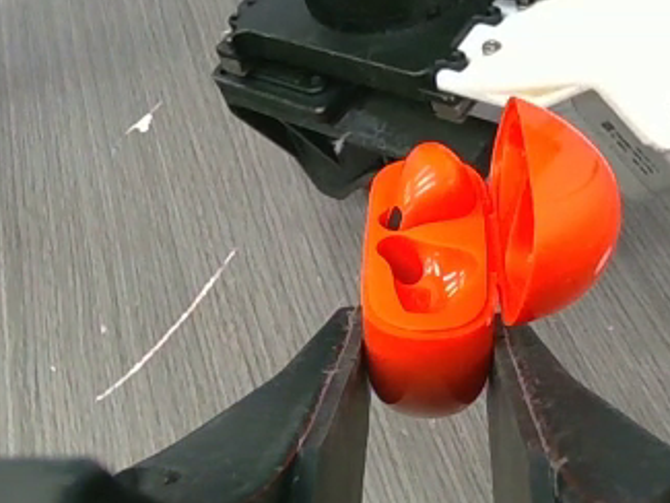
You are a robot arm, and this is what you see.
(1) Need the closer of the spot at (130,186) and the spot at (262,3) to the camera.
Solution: spot at (262,3)
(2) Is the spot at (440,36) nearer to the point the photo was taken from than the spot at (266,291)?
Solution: Yes
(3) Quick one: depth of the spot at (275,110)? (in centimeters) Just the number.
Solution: 26.1
